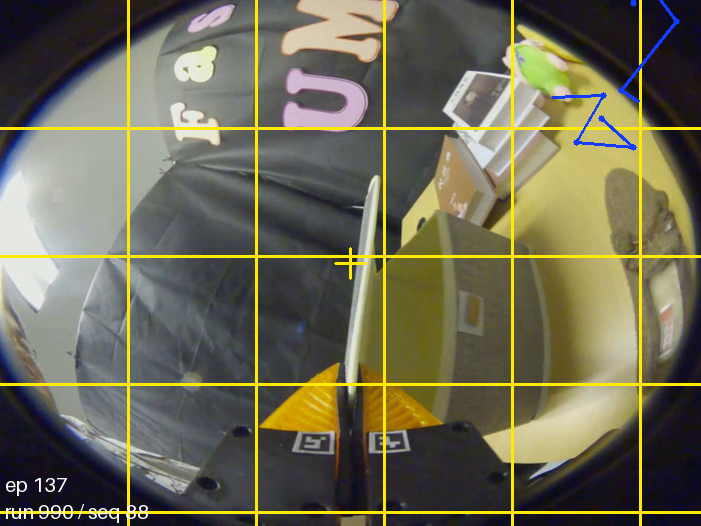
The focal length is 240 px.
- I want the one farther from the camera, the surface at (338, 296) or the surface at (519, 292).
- The surface at (338, 296)
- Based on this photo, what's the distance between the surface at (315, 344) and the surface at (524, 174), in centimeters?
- 78.8 centimetres
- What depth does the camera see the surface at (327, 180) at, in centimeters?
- 95.7 centimetres
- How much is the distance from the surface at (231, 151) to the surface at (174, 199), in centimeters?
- 37.6 centimetres
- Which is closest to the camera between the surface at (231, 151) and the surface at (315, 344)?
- The surface at (315, 344)
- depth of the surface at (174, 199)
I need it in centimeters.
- 88.5 centimetres
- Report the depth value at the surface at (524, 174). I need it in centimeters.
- 28.0 centimetres
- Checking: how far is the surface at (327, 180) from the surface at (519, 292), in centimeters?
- 91.1 centimetres
